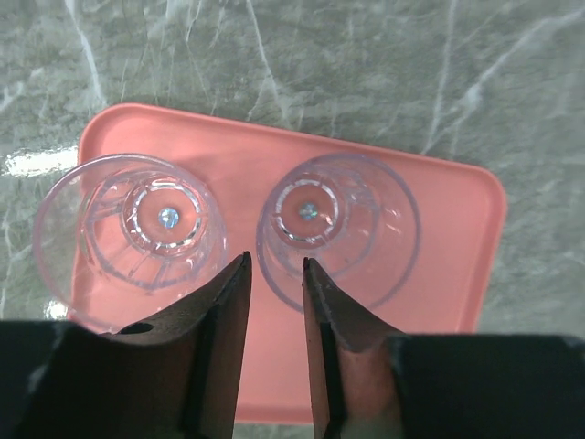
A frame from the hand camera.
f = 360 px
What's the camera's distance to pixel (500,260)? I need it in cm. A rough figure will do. 30 centimetres.
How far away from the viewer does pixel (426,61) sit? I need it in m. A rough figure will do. 0.26 metres.
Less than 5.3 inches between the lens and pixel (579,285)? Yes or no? No.
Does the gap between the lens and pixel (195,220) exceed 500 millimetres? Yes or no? No.
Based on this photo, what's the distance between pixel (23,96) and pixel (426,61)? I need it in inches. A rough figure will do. 11 inches.
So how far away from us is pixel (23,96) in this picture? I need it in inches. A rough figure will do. 9 inches.
